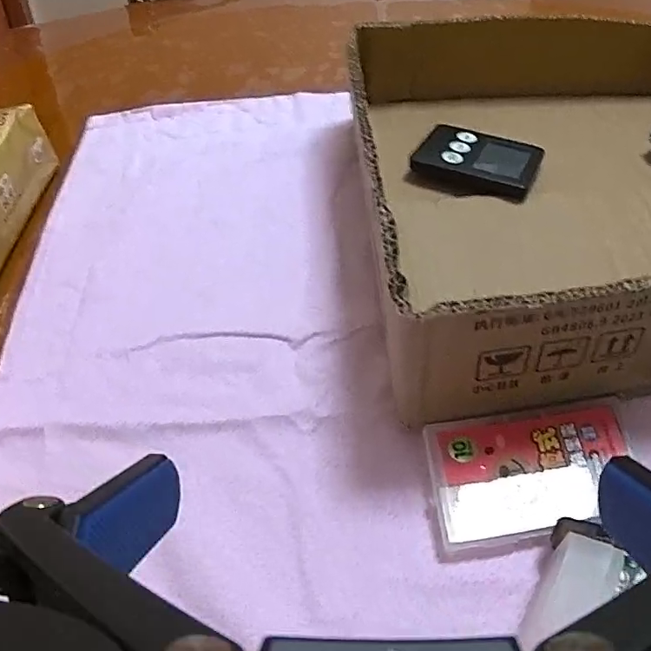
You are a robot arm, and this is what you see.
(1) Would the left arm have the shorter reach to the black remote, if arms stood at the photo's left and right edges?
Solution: No
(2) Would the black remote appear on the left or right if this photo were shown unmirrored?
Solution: Right
